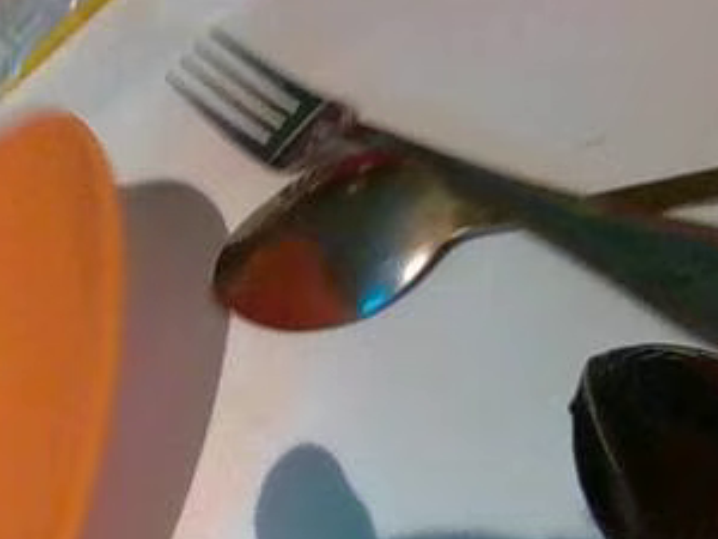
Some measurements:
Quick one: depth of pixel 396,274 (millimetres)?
194 mm
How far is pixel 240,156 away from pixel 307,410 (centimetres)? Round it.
10 cm
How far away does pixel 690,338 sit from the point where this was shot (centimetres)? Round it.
15 cm
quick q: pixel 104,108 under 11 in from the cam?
No
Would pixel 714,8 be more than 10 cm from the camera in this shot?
Yes
